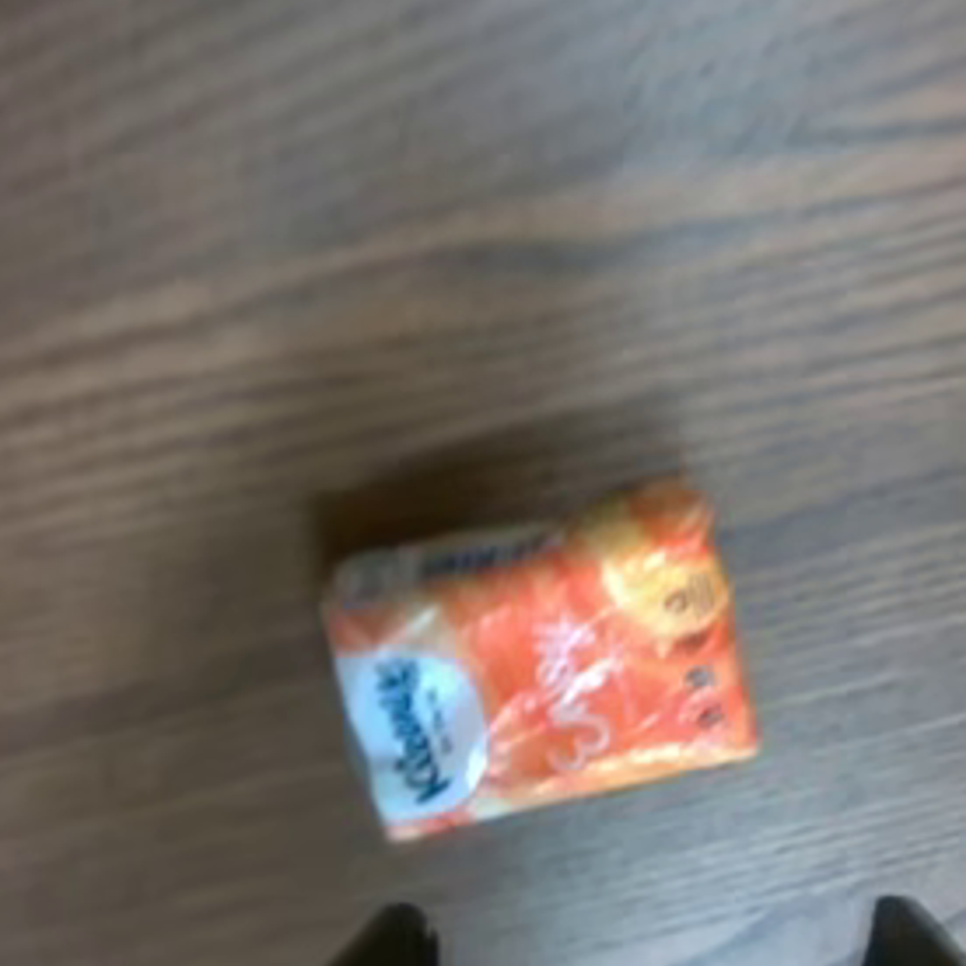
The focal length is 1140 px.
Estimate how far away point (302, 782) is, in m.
0.244
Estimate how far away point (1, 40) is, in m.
0.201
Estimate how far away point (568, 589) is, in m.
0.202
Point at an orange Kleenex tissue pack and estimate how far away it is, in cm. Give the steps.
Position in the image: (533, 642)
Edge pixels: (344, 706), (729, 614)
Size in pixels = √((729 - 344)² + (706 - 614)²) = 396 px
Physical size ≈ 7.2 cm
Depth = focal length × physical size / size in pixels = 1140 × 7.2 / 396 = 20.7 cm
